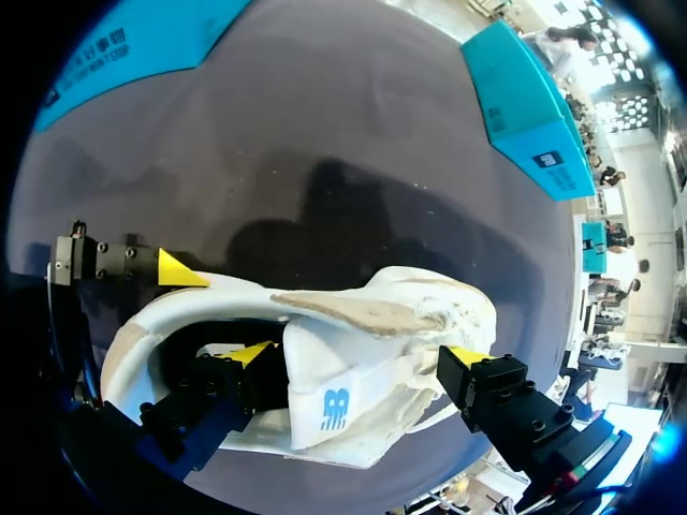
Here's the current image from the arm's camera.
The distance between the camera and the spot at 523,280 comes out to 0.319m.
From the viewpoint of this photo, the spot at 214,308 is 0.076m away.
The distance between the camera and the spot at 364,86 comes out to 0.190m.
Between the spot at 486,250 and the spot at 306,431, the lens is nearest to the spot at 306,431.
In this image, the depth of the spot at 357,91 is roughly 0.187m.
